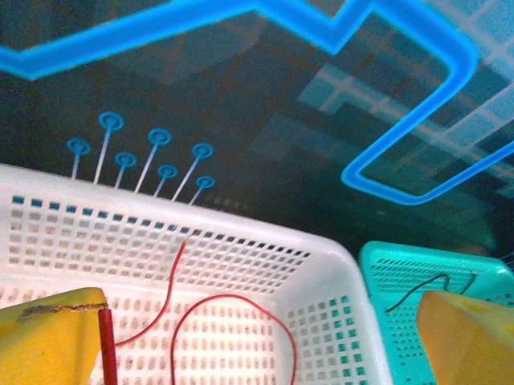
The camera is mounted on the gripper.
(1) If you read the photo like a line of Hebrew text, does the white basket located at [74, 234] come after or before the middle?
Solution: after
(2) Pushing the teal basket located at [393, 268] from its left side in the image, would it travel toward the middle or the edge of the photo?
Solution: the edge
